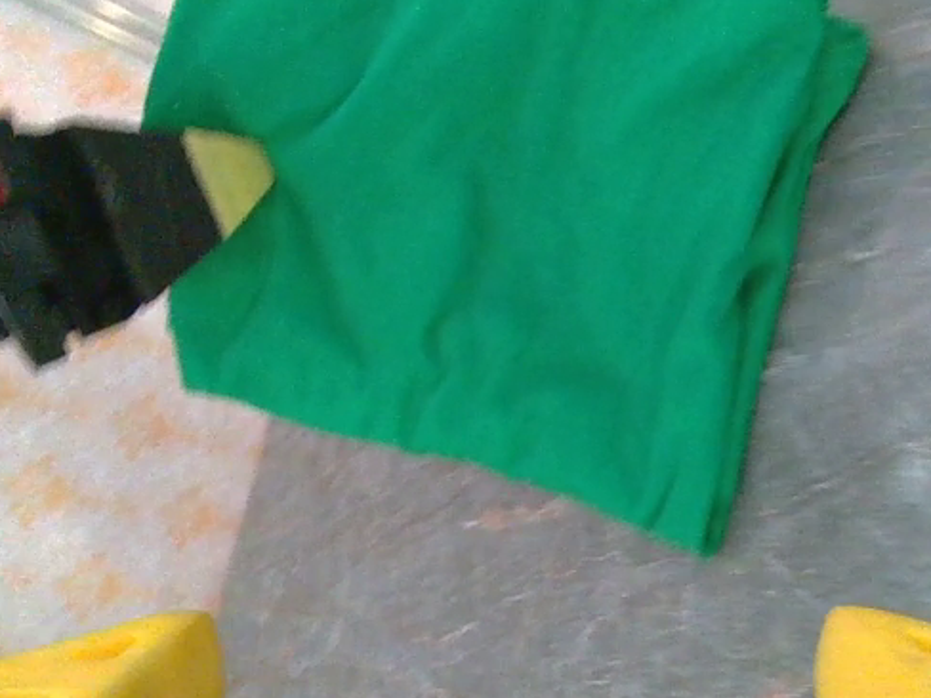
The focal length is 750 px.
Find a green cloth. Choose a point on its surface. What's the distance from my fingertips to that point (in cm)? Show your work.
Where the fingertips would meet: at (518, 644), depth ≈ 9.3 cm
Green cloth: at (514, 260), depth ≈ 27.6 cm
Ahead = object depth - fingertip depth = 27.6 - 9.3 = 18.3 cm
Right of the fingertips ≈ -0.1 cm
Down from the fingertips ≈ -7.3 cm
Distance = sqrt(ahead^2 + right^2 + down^2) = sqrt(18.3^2 + (-0.1)^2 + (-7.3)^2) = 19.7 cm
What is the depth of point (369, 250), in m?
0.272
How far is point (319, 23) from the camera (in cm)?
24.9
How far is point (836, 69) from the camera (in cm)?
24.7
